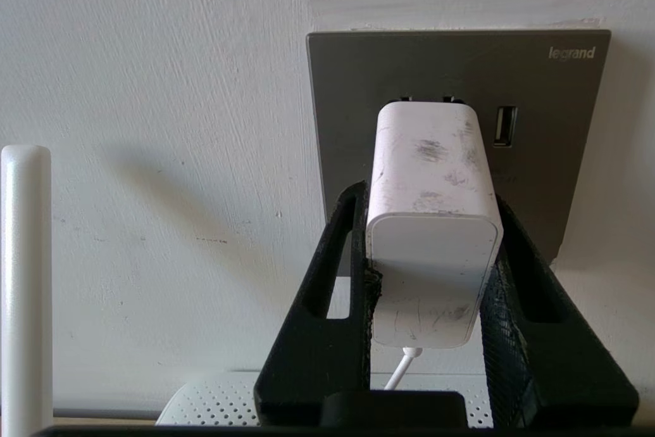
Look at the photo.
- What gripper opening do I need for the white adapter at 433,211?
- 1.1 inches.
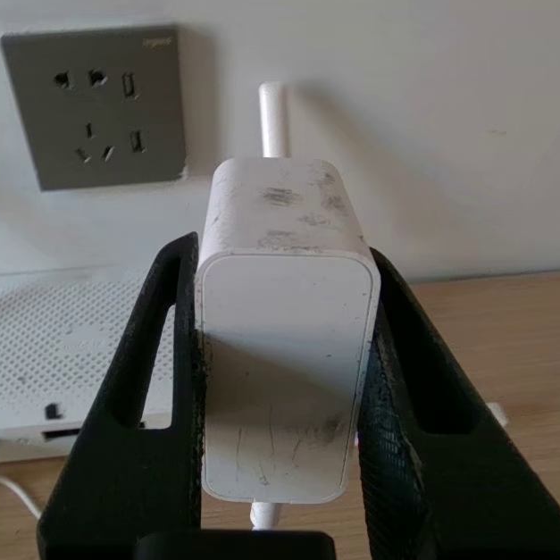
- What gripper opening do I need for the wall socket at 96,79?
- 3.2 inches.
